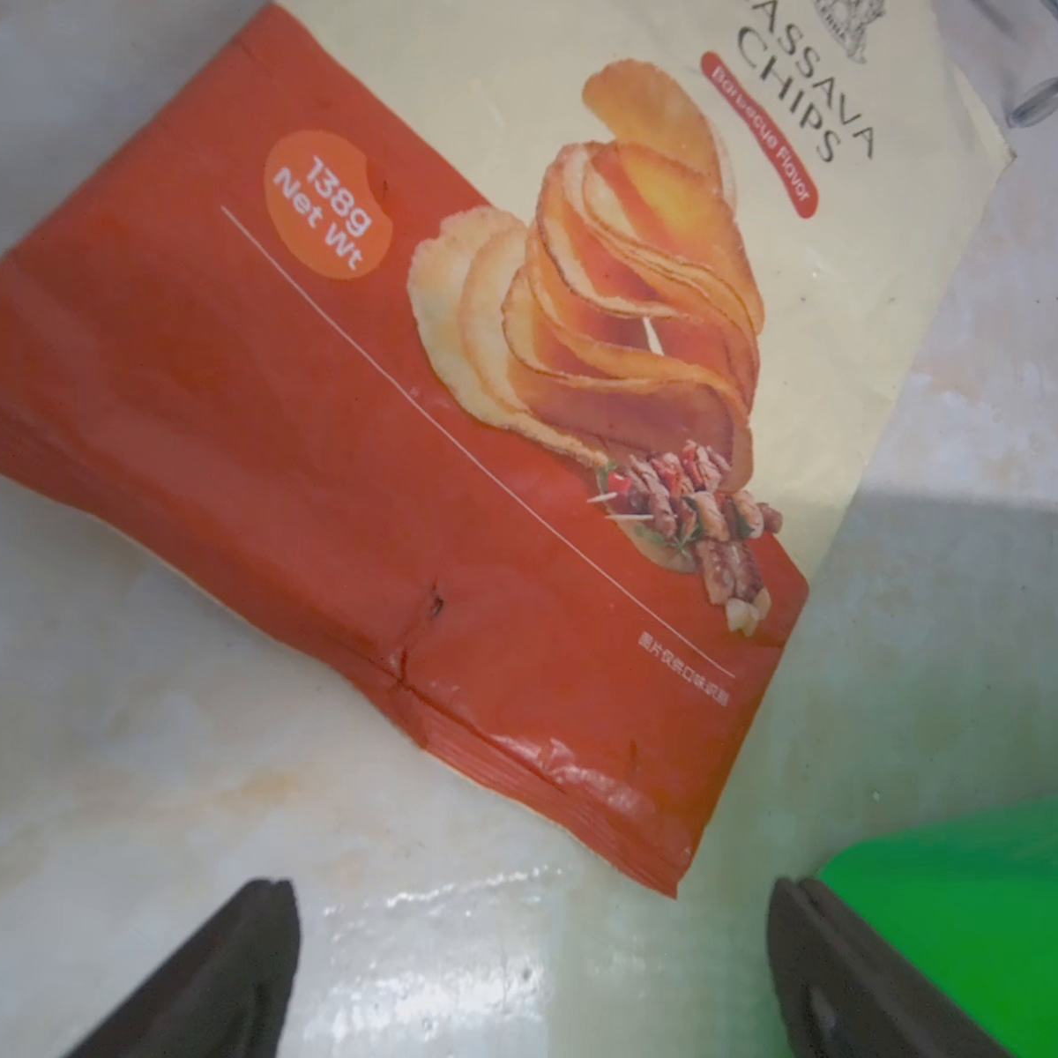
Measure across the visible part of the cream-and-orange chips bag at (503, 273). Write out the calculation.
True size ≈ 19.9 cm
Endpoints: (188, 85), (855, 485)
Apparent size = sqrt((855 - 188)^2 + (485 - 85)^2) = 778 px
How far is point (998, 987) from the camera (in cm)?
11.9
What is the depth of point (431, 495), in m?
0.12
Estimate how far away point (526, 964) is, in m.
0.15
